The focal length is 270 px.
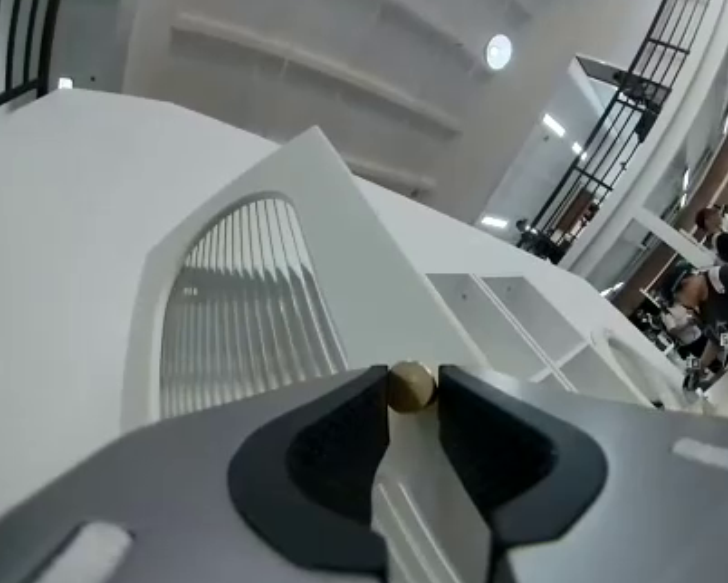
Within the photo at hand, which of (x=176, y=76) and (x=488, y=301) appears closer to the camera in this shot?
(x=488, y=301)

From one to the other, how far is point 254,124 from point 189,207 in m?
3.530

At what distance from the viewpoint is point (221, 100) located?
304.1 centimetres

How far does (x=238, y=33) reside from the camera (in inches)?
96.69

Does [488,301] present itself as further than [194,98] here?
No

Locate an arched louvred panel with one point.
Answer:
(234, 317)

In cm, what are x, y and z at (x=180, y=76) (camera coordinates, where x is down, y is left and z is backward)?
(-264.4, 256.5, -264.4)

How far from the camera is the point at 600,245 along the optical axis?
285.4cm

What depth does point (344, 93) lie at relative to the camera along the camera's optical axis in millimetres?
3383

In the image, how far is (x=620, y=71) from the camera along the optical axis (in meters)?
2.207

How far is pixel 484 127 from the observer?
4.101 m

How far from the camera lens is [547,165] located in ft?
14.851

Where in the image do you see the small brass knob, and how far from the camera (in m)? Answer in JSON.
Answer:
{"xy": [411, 382], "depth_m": 0.117}

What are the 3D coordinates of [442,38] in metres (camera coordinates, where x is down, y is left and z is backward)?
(-3.784, -1.075, -2.917)

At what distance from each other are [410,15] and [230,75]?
2661 millimetres

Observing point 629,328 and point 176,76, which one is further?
point 176,76

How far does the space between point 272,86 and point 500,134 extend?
12.697ft

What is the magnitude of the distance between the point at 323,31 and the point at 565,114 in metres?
4.651

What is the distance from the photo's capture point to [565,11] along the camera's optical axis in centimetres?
219.6
